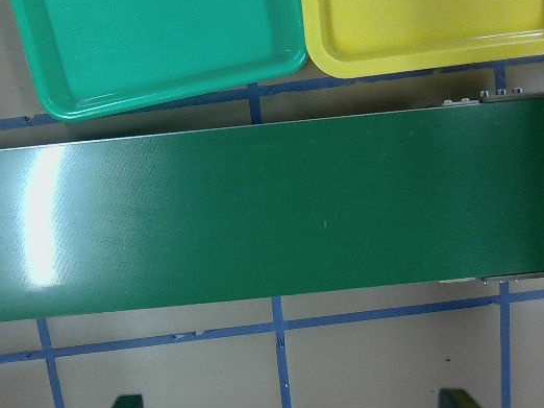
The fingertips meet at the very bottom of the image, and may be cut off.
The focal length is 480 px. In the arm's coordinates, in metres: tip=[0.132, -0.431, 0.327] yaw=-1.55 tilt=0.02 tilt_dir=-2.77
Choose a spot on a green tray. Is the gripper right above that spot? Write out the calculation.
Green tray: pixel (115, 46)
Where the gripper would land: (265, 257)
Gap right in the image ≈ -0.134 m
Gap up in the image ≈ 0.191 m
Image right, in the arm's axes = (cos(yaw), sin(yaw)) = (cos(-1.55), sin(-1.55)) = (0.021, -1.000)
Image up, in the arm's axes = (-sin(yaw), cos(yaw)) = (1.000, 0.021)
Move = gap right × image right + gap up × image up = -0.134 × (0.021, -1.000) + 0.191 × (1.000, 0.021) = (0.188, 0.138) m
Goal = tip + move = (0.132, -0.431) + (0.188, 0.138) = (0.320, -0.293) m
Distance to move = √(0.188² + 0.138²) = 0.233 m
Lined up (within 0.02 m)? 0.233 ≥ 0.02, so no
